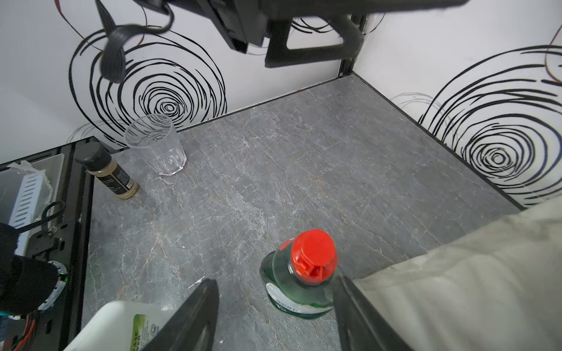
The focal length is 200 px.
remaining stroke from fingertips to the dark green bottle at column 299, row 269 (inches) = 0.9
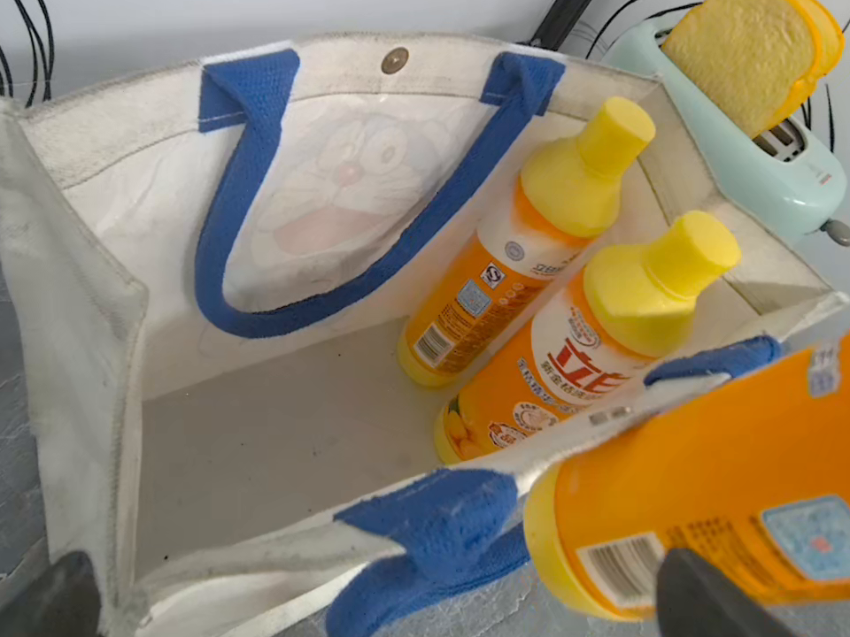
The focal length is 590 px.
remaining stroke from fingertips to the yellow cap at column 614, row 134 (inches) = 7.9
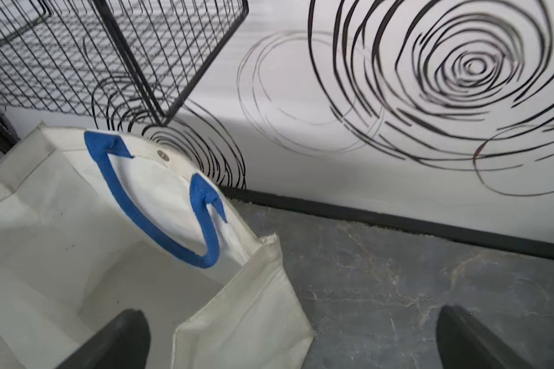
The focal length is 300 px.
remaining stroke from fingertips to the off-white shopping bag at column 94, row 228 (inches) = 9.6
